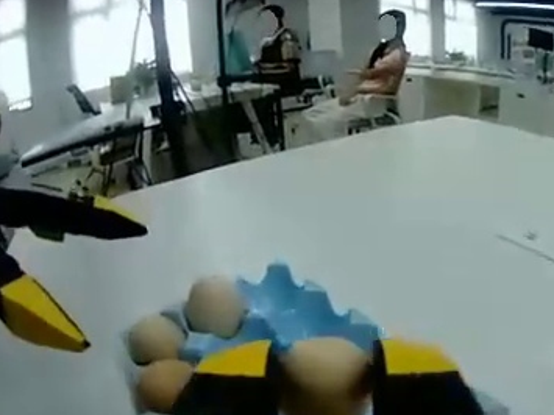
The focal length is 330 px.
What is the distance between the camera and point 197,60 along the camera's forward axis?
402.5 centimetres

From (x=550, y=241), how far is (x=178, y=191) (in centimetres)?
53.3

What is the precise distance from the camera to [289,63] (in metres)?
2.390

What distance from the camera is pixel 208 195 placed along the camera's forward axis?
19.51 inches

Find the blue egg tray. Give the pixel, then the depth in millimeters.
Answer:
(291,303), 238 millimeters

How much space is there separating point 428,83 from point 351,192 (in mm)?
2772

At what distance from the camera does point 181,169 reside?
74.4 cm

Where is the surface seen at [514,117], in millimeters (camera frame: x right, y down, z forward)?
(1757, -666, 1919)

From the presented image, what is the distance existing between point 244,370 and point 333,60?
4238mm

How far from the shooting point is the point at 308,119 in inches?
79.94

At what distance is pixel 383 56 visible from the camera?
6.619ft

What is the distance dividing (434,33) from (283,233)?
6.255 metres

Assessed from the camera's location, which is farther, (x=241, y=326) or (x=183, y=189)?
(x=183, y=189)

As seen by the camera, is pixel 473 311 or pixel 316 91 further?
pixel 316 91

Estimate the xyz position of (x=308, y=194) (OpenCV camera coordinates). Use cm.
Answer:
(4.4, -1.9, 46.4)

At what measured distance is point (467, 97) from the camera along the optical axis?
2920mm

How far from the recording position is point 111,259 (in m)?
0.351

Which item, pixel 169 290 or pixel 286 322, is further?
pixel 169 290
